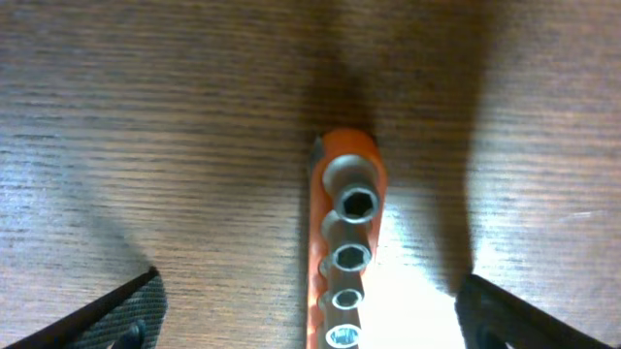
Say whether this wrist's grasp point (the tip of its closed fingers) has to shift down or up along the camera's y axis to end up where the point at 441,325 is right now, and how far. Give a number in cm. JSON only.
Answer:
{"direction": "down", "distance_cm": 1.7}

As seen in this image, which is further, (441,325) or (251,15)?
(441,325)

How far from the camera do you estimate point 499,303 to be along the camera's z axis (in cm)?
7.4

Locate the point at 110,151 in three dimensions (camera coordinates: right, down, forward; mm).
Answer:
(-48, -5, 75)

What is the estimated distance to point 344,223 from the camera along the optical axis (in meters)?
0.065

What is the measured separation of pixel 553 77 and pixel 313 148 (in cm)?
5.4

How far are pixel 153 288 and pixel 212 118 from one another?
0.054 metres

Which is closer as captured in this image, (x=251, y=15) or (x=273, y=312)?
(x=251, y=15)

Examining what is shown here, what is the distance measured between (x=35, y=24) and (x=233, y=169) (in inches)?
1.90

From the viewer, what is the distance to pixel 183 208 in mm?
83

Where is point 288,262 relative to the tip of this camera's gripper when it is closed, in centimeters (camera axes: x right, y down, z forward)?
(-0.5, -0.9, -0.2)

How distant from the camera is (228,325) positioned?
0.106 metres

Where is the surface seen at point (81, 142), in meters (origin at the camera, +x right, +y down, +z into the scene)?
(-0.053, -0.007, 0.074)

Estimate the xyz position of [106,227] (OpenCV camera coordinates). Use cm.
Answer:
(-5.6, 1.5, 8.6)

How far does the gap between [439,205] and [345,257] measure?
33 mm

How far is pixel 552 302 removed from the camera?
0.102m

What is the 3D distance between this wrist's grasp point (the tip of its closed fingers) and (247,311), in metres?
0.024

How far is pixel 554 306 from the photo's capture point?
10.3 cm

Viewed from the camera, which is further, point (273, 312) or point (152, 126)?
point (273, 312)

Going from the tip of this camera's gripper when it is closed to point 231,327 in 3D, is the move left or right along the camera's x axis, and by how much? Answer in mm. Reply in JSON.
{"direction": "left", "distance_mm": 26}

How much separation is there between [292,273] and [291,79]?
0.189 feet

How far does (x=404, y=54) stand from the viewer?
2.56 inches

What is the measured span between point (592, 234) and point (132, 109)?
0.125 m

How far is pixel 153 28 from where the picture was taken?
6.2 centimetres

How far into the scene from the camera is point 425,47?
0.211 feet
